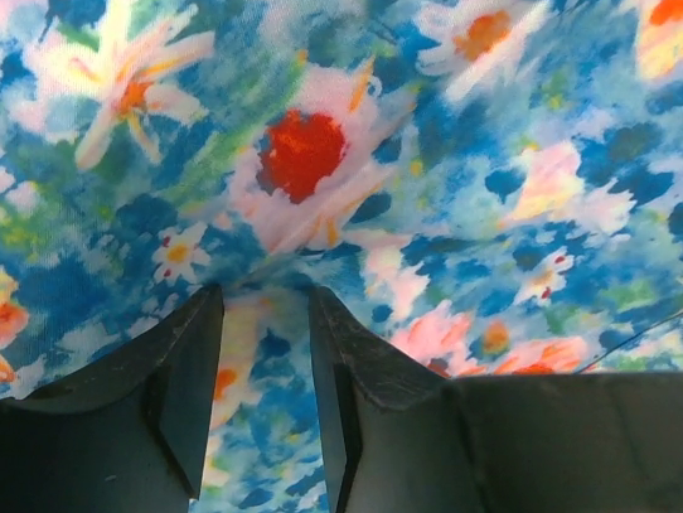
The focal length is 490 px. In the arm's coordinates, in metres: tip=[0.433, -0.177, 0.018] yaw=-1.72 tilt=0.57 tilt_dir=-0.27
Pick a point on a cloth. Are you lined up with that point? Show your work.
Cloth: pixel (426, 125)
Where the gripper would land: (264, 293)
Offset right in the image ≈ 0.042 m
Offset up in the image ≈ 0.050 m
Image right, in the arm's axes = (cos(yaw), sin(yaw)) = (cos(-1.72), sin(-1.72)) = (-0.149, -0.989)
Image up, in the arm's axes = (-sin(yaw), cos(yaw)) = (0.989, -0.149)
Move = offset right × image right + offset up × image up = 0.042 × (-0.149, -0.989) + 0.050 × (0.989, -0.149) = (0.043, -0.049) m
Goal = tip + move = (0.433, -0.177) + (0.043, -0.049) = (0.476, -0.226) m
Length of the move = √(0.043² + (-0.049)²) = 0.065 m
Lined up (within 0.02 m)? 0.065 ≥ 0.02, so no
